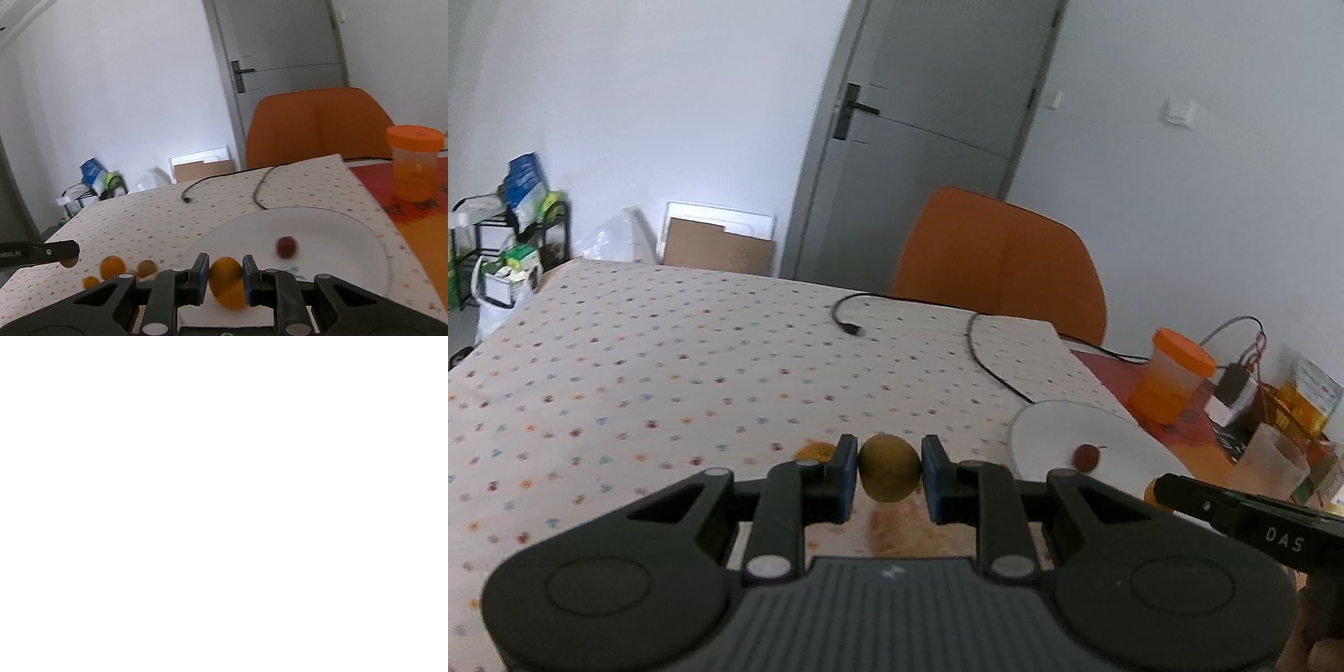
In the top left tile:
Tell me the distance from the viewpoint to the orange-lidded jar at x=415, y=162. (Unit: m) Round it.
about 0.28 m
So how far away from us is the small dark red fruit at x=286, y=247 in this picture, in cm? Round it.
about 27 cm
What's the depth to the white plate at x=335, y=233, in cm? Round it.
about 26 cm
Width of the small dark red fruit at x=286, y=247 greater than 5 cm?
no
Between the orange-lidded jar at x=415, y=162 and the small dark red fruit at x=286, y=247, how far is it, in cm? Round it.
about 24 cm
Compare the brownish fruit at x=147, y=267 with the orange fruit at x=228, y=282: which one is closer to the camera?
the orange fruit
